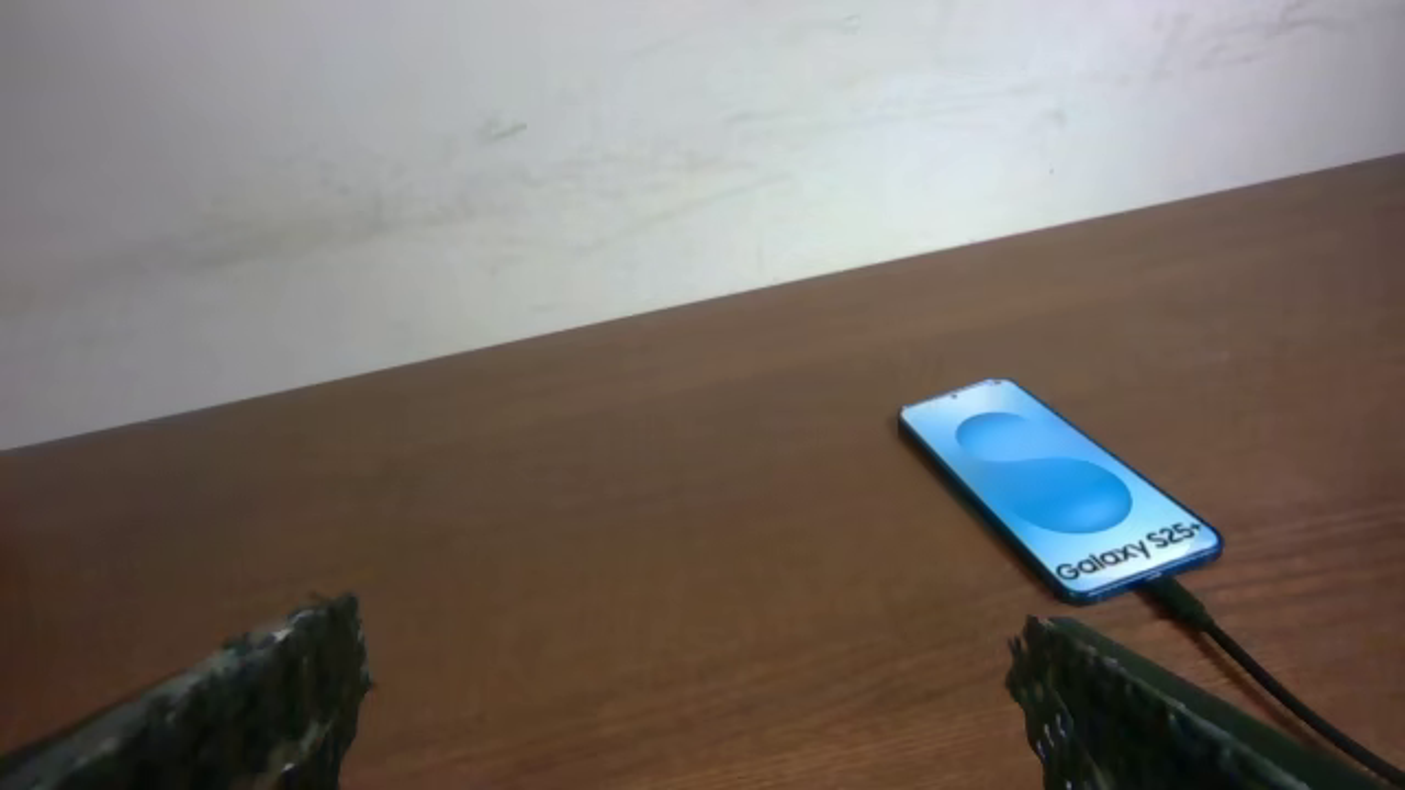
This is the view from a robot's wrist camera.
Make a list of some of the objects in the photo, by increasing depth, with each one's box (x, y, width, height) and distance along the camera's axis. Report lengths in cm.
1. black charging cable: [1144, 577, 261, 211], 28.8 cm
2. blue smartphone: [900, 380, 323, 223], 32.1 cm

